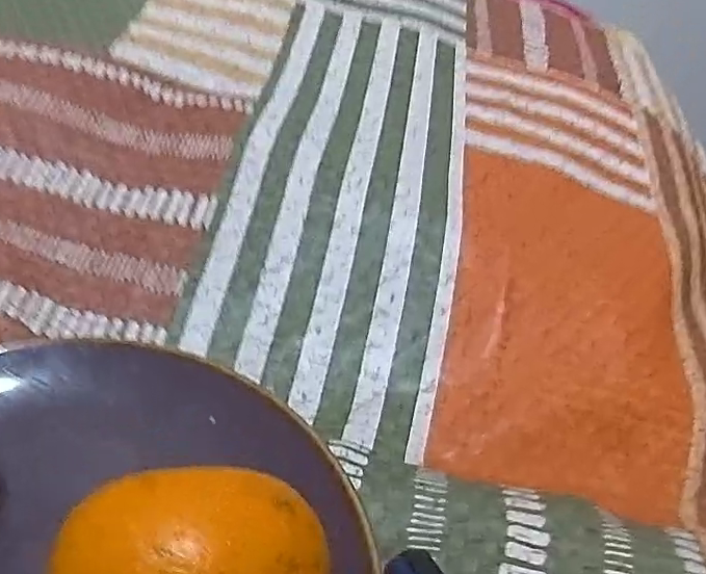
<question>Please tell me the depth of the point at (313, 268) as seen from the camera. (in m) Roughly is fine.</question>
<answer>0.27</answer>
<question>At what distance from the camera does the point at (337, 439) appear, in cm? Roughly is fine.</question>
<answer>22</answer>
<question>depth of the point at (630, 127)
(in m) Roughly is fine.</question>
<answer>0.37</answer>
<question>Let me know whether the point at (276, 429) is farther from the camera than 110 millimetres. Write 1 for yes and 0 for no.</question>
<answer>1</answer>
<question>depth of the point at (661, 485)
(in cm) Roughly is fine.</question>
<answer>23</answer>
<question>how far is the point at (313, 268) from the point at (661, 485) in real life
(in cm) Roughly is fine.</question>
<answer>17</answer>
